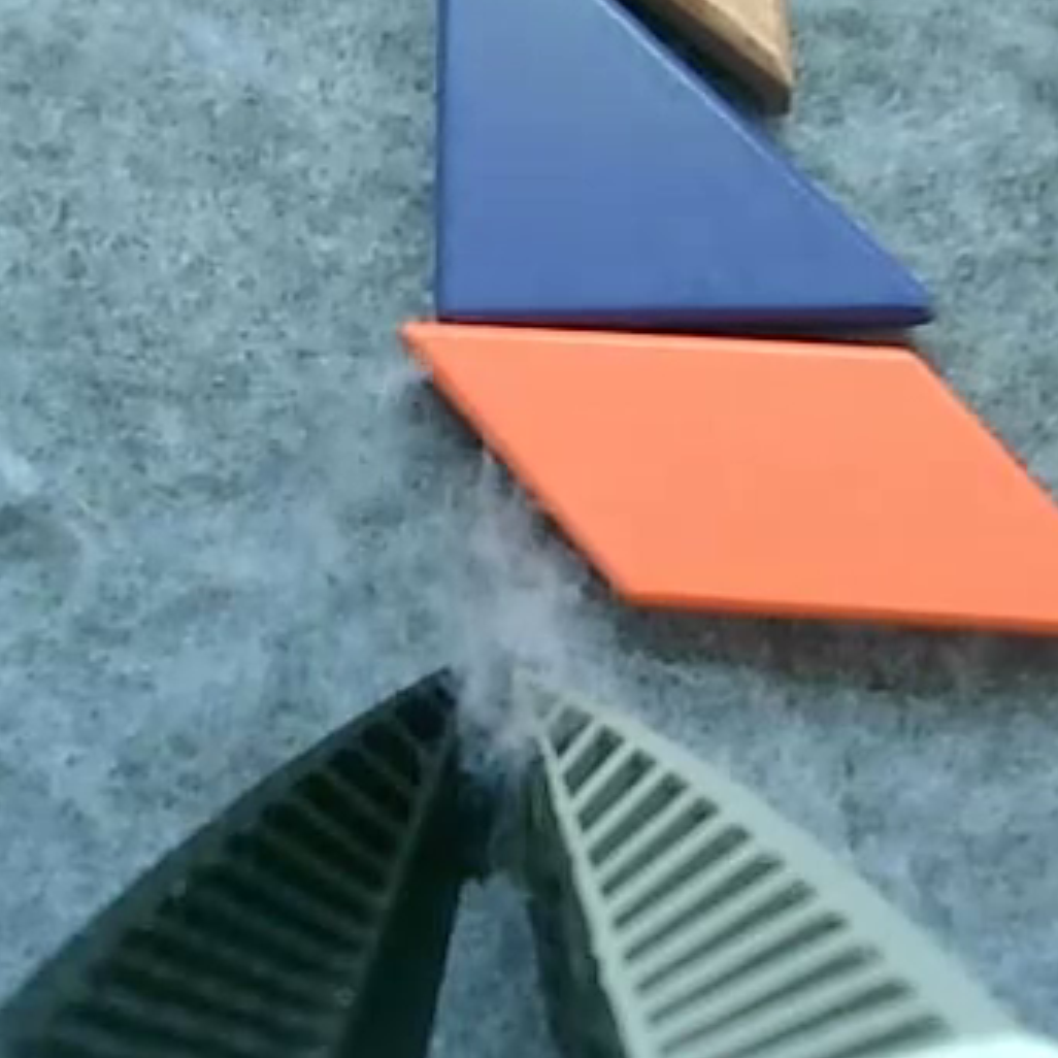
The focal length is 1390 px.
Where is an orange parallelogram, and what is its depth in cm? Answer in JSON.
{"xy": [784, 481], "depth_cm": 12.5}
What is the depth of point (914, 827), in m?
0.130
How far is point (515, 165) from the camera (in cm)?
13.1
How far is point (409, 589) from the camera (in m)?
0.135
